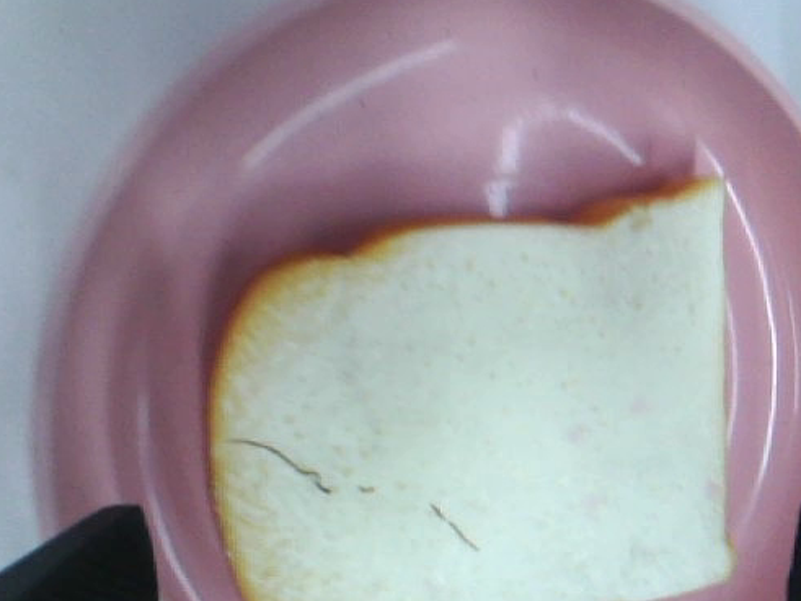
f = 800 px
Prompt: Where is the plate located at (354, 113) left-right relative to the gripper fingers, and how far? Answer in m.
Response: Left 0.025 m.

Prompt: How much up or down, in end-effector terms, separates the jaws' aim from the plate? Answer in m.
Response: Up 0.057 m.

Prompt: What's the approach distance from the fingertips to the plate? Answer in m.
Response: 0.086 m.

